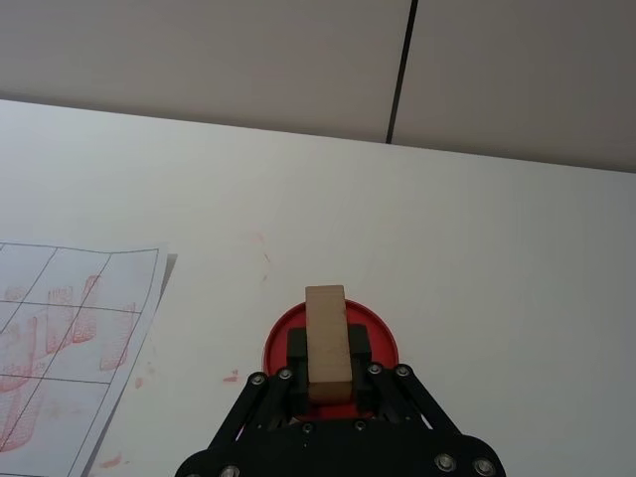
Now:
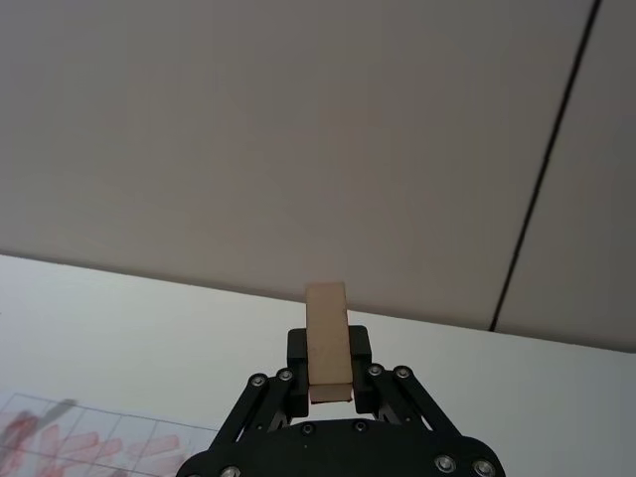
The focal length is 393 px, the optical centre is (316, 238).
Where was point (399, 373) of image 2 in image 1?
on the gripper
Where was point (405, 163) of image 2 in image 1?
out of view
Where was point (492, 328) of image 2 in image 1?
[389, 139]
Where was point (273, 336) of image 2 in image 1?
[120, 149]
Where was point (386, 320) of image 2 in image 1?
[264, 130]
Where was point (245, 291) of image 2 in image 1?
[97, 108]
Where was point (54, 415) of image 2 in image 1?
out of view
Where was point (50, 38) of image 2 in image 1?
out of view
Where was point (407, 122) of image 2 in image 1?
out of view
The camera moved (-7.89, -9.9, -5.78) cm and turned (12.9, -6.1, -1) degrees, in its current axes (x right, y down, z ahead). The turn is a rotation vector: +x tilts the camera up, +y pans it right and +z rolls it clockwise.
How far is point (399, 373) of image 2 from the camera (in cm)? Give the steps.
Same point in image 1: it moves with the camera, so can't triangulate
Estimated depth ~ 14.7 cm
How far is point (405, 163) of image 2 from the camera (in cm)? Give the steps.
Same point in image 1: out of view, so can't triangulate
Estimated depth ~ 31.6 cm
